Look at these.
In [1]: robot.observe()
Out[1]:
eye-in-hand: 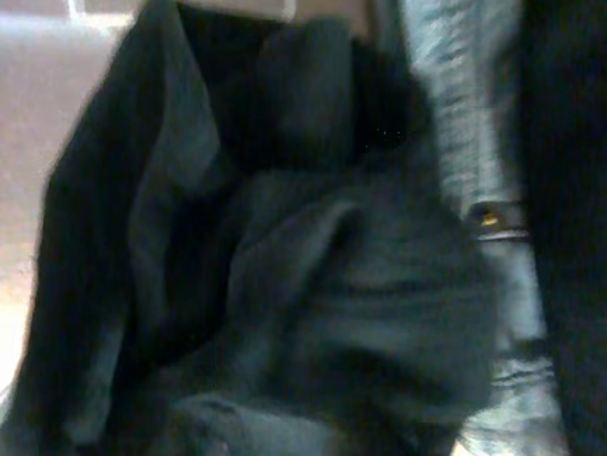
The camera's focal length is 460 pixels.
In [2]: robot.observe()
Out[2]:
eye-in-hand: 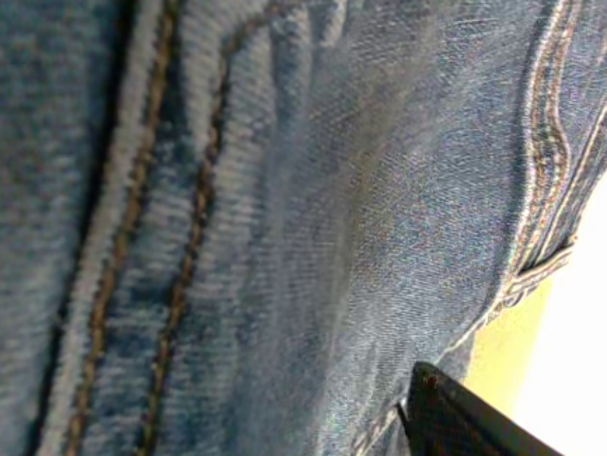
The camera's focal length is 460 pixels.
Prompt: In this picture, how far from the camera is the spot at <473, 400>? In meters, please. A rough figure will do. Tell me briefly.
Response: Depth: 0.08 m.

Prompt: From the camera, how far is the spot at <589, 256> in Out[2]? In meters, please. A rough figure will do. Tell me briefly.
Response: It's roughly 0.52 m from the lens.

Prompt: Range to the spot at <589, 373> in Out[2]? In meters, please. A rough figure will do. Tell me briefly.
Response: Approximately 0.57 m.

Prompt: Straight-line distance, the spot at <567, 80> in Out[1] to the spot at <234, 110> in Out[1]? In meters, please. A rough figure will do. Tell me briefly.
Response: Around 0.08 m.

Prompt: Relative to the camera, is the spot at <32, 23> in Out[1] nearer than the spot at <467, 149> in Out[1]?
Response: no

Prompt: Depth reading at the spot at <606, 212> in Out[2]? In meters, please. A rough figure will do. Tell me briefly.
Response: It's 0.50 m away.

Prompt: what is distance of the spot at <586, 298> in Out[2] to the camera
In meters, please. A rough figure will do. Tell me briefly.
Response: 0.54 m from the camera.

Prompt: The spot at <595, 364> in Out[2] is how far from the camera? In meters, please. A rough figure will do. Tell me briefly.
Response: The spot at <595, 364> in Out[2] sits about 0.56 m away.

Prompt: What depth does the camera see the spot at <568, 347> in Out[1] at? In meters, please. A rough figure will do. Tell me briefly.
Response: Close to 0.12 m.

